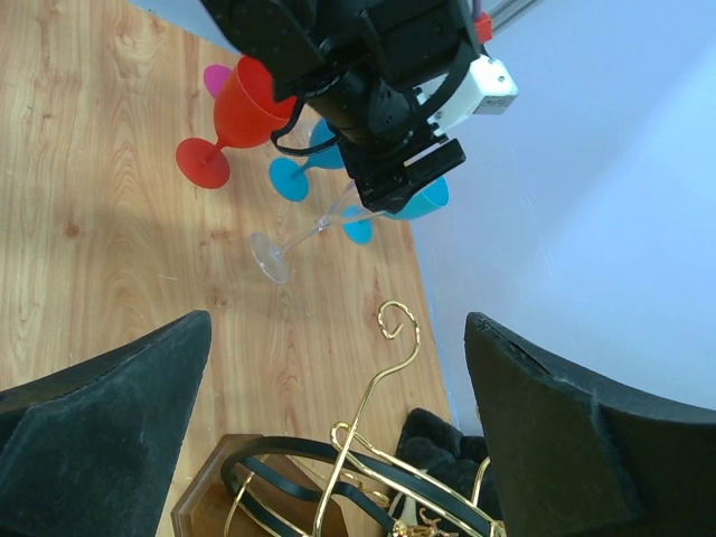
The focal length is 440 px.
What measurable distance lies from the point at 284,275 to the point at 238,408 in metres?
0.191

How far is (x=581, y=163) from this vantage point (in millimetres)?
668

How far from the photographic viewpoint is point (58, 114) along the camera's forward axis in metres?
0.471

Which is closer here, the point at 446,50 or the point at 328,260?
the point at 446,50

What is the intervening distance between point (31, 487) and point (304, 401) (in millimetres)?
523

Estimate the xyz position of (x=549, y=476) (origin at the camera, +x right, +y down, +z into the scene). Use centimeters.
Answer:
(3.9, 4.2, 8.6)

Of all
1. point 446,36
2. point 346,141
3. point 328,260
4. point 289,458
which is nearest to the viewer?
point 446,36

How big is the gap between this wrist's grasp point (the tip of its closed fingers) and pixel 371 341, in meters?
0.557

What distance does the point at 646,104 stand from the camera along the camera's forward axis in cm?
61.2

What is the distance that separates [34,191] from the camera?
0.429m

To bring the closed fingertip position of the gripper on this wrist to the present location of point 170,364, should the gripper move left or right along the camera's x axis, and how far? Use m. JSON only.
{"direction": "left", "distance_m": 0.043}

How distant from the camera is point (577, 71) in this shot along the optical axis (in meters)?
0.682

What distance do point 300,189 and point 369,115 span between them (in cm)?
38.0

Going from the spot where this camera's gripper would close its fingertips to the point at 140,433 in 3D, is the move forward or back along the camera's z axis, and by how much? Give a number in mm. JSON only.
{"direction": "back", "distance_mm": 48}

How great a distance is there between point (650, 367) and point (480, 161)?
1.395 ft

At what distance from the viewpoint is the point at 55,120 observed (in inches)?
18.33

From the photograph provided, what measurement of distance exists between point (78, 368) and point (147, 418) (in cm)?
2.0

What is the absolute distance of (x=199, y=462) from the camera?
1.489ft

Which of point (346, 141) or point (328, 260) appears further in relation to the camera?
point (328, 260)

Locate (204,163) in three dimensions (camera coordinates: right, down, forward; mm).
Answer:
(-202, -136, 581)

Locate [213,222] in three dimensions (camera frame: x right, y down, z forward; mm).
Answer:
(-183, -56, 563)

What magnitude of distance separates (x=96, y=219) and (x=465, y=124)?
643 mm

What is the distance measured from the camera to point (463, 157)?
373 mm

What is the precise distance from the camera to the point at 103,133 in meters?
0.499

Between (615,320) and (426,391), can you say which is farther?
(426,391)

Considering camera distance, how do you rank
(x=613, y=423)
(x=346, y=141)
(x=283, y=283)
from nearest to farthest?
(x=613, y=423) → (x=346, y=141) → (x=283, y=283)

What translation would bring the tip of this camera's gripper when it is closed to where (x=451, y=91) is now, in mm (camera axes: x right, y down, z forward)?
(72, -139, 147)
